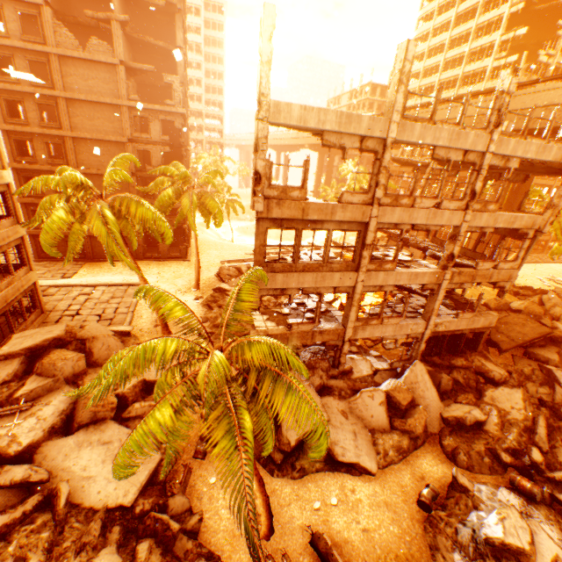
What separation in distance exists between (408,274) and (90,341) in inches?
641

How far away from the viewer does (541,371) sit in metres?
16.0

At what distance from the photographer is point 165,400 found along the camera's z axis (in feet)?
19.8

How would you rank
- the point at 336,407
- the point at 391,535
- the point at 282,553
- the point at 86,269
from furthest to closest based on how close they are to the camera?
the point at 86,269
the point at 336,407
the point at 391,535
the point at 282,553

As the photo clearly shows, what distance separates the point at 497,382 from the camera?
1581 centimetres

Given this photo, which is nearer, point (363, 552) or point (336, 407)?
point (363, 552)

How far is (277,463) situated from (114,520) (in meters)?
5.79

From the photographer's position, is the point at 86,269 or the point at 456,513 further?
the point at 86,269

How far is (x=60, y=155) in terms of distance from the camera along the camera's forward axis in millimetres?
34281

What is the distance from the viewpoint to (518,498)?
10.3 metres

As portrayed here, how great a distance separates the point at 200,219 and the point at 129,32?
3110 cm

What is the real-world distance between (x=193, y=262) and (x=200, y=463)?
24.4 meters

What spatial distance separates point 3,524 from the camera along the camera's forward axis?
7953 mm

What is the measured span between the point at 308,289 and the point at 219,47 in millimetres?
82397

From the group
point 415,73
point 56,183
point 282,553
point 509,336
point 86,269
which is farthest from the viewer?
point 415,73

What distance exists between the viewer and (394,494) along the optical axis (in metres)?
10.9

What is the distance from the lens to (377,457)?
1202 centimetres

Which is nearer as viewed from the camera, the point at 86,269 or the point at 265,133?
the point at 265,133

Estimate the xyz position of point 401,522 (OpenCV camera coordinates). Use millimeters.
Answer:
(4344, 8704, 10109)

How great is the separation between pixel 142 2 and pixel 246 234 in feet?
120

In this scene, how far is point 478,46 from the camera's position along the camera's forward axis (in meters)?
42.2

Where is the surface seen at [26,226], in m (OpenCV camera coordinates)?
(-15.14, -3.27, 16.73)

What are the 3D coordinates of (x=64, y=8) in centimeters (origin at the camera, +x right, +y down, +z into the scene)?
(-1974, -2486, 2562)
